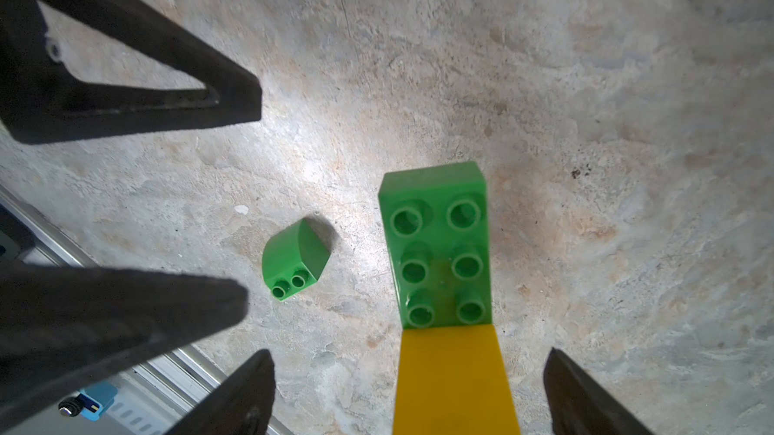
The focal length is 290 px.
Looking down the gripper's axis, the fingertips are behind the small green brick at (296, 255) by 8.3 centimeters.
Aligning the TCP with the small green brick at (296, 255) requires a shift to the left.
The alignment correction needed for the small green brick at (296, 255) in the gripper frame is 6.7 centimeters left and 2.3 centimeters down.
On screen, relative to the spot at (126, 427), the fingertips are higher.
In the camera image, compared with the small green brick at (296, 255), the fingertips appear lower.
